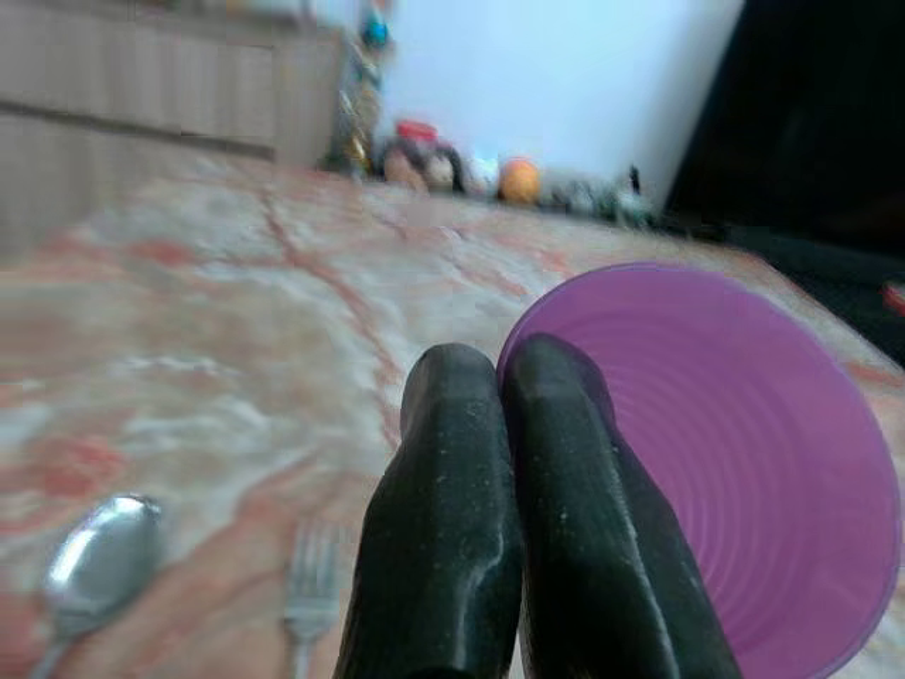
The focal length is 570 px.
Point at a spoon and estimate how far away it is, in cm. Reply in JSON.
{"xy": [99, 559], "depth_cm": 24.1}
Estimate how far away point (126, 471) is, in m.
0.302
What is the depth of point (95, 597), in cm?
23.3
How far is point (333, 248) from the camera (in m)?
0.613
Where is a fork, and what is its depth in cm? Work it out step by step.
Location: (307, 567)
Opposite edges: (286, 600), (338, 605)
Apparent span = √((338 - 286)² + (605 - 600)²) = 52 px
Physical span ≈ 2.4 cm
Distance = focal length · physical span / apparent span = 570 · 2.4 / 52 = 26.3 cm
